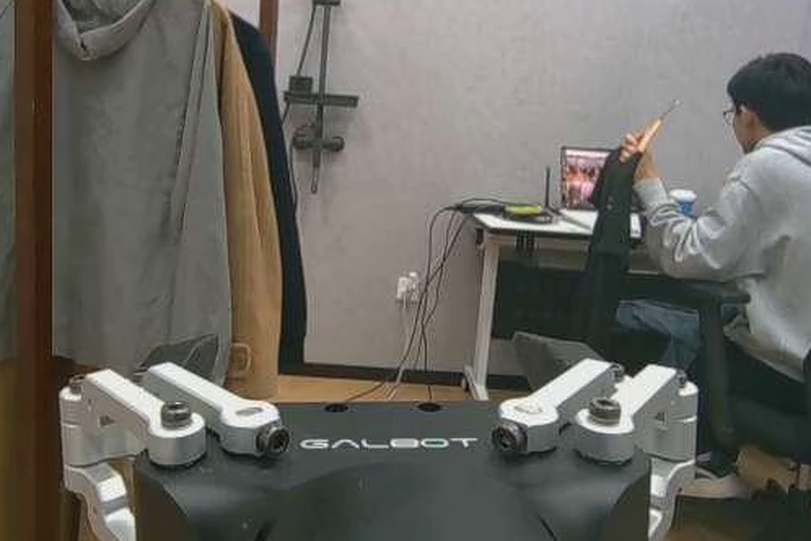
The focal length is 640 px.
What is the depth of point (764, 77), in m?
1.552
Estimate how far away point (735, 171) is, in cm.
149.8
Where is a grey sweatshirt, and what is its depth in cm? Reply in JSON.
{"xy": [775, 235], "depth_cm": 142.9}
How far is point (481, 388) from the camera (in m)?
2.284
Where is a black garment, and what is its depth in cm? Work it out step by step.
Position in the image: (254, 48)
Edge pixels: (252, 24), (297, 361)
Size in the image = sqrt((297 - 252)**2 + (361 - 24)**2) = 340 px
Real size ~ 60.5 cm
Depth = focal length * real size / size in the image = 640 * 60.5 / 340 = 113.9 cm
